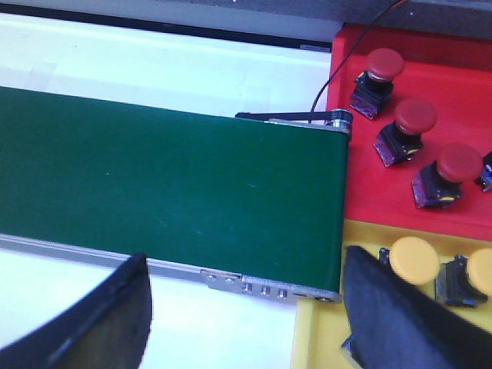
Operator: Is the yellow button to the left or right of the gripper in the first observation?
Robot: right
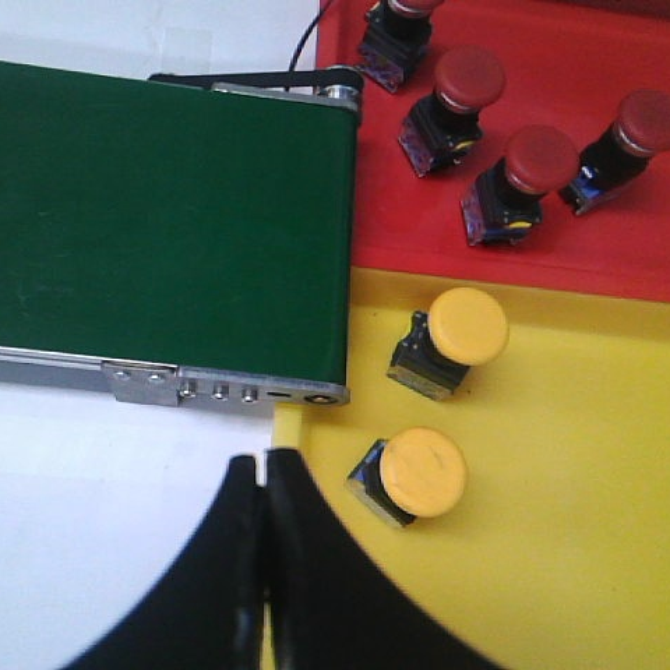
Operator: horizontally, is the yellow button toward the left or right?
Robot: right
